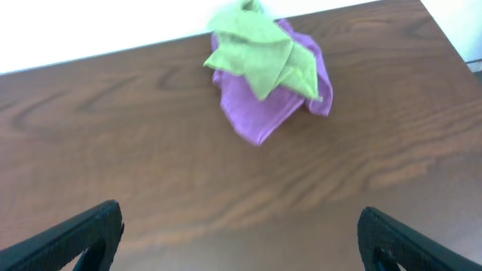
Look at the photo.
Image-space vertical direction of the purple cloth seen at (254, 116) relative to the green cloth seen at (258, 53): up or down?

down

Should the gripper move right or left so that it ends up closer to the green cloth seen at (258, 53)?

right

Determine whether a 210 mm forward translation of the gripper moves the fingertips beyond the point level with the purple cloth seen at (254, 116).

nope

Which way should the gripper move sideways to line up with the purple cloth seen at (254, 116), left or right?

right

